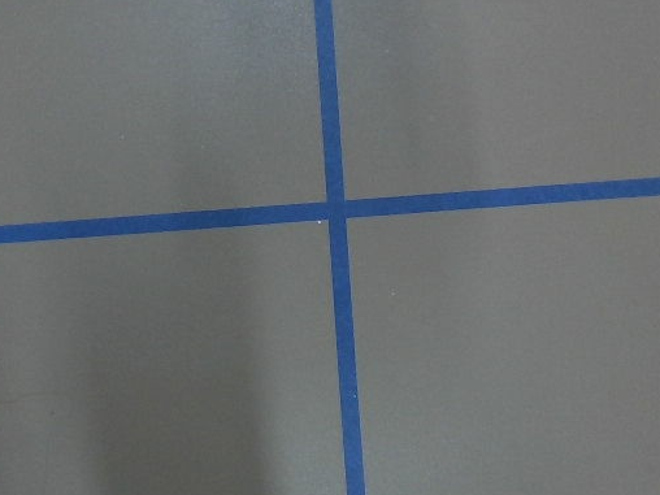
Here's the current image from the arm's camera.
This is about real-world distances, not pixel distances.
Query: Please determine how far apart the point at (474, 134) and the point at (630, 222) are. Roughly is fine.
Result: about 98mm
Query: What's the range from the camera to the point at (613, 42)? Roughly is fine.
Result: about 336mm
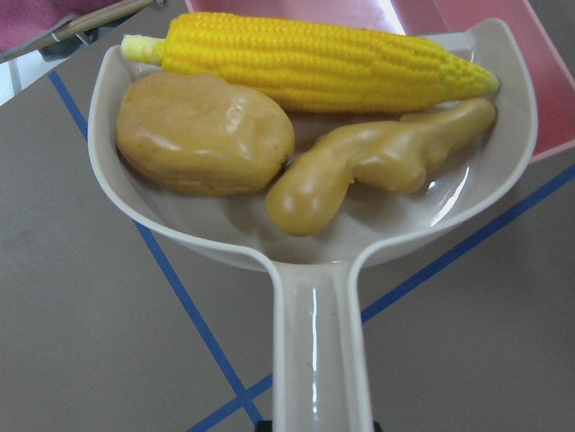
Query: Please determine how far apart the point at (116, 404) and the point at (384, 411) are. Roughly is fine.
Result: about 247mm
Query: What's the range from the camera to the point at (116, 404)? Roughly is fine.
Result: about 391mm
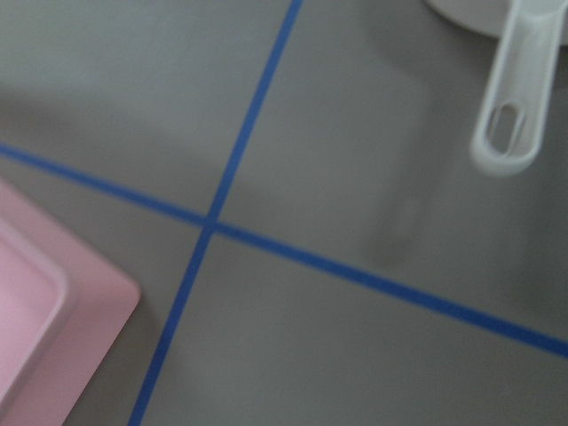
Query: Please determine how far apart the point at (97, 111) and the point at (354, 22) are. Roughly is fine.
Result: about 239mm
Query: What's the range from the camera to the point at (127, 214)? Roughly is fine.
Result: about 348mm
